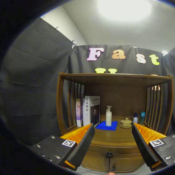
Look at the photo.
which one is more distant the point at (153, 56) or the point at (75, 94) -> the point at (153, 56)
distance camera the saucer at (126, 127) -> 43.7 cm
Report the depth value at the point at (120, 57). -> 111.7 cm
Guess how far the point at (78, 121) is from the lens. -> 52.3 cm
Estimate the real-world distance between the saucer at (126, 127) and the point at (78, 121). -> 33.9 cm
